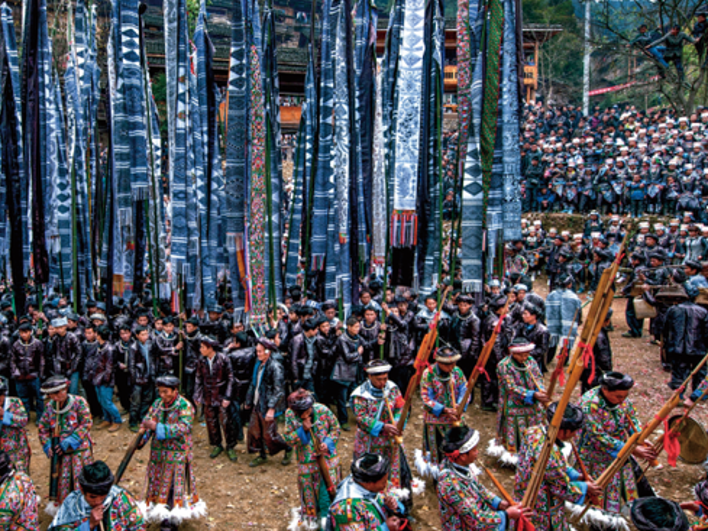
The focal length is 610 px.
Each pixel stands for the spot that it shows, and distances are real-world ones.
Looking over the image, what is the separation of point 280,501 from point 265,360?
1.82 metres

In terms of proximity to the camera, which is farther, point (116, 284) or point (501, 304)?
point (501, 304)

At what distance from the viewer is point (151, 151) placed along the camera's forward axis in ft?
26.5

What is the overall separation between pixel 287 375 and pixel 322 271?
217 cm

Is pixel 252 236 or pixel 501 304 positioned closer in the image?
pixel 252 236

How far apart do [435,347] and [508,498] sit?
4.20m

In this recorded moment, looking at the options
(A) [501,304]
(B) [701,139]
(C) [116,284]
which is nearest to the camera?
(C) [116,284]

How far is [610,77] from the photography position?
49.4 metres

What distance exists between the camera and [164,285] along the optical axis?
940 cm

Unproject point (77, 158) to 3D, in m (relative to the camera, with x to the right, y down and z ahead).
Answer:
(-4.03, -1.57, 8.36)

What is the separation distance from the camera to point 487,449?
8.70 m

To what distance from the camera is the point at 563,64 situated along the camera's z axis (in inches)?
1867

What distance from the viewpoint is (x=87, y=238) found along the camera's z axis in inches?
331

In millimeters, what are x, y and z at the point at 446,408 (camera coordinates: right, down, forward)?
(1052, 1697, 7400)

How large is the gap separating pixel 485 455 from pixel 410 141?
4.35 m

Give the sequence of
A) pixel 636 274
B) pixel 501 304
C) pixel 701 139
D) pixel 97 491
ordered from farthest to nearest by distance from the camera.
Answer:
pixel 701 139, pixel 636 274, pixel 501 304, pixel 97 491

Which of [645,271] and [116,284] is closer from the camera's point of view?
[116,284]

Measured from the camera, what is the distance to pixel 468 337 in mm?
10408

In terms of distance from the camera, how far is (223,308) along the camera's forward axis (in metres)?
11.0

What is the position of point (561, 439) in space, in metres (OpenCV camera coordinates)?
(2.15, 1.85, 6.85)

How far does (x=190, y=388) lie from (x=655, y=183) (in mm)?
17402

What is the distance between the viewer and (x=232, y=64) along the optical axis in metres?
7.22

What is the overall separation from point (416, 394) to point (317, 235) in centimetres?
327
